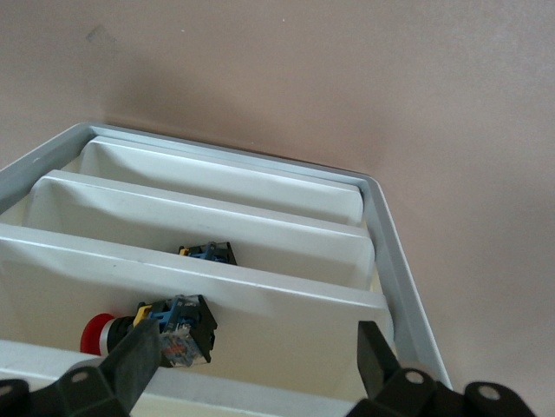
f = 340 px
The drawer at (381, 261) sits 242 millimeters from the camera.
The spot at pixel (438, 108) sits 283 millimeters from the camera.
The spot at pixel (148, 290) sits 211 millimeters from the camera.
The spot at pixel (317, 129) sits 304 millimeters from the camera.
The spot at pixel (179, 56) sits 279 millimeters from the camera.
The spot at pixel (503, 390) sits 95 millimeters from the camera.
